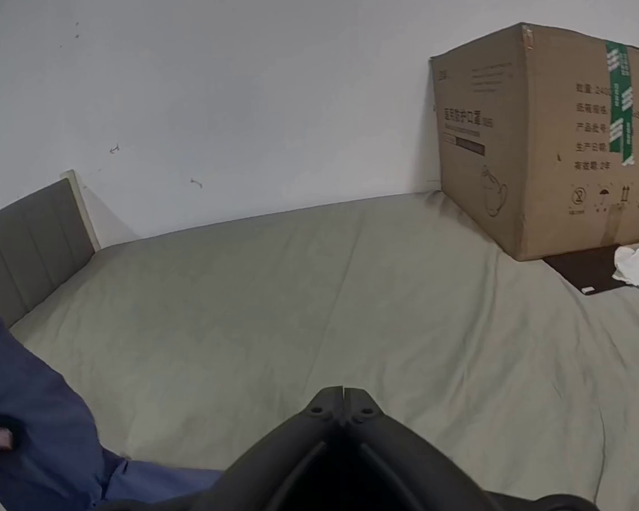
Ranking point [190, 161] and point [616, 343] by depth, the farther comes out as point [190, 161].
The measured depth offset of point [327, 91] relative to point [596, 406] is 30in.
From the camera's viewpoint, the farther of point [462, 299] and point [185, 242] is point [185, 242].
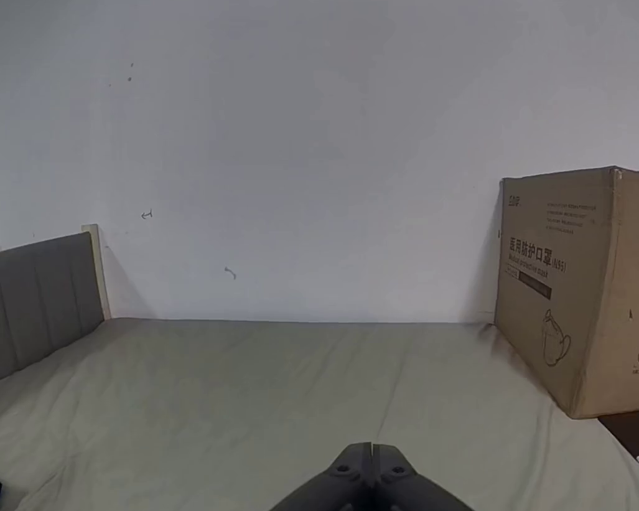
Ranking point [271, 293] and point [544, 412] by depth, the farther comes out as point [271, 293].
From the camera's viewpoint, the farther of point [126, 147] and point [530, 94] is point [126, 147].
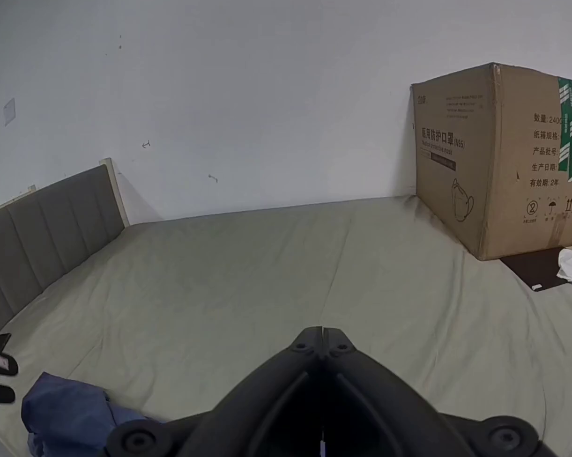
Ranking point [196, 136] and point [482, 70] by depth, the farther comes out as point [196, 136].
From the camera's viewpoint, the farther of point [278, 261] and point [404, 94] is point [404, 94].
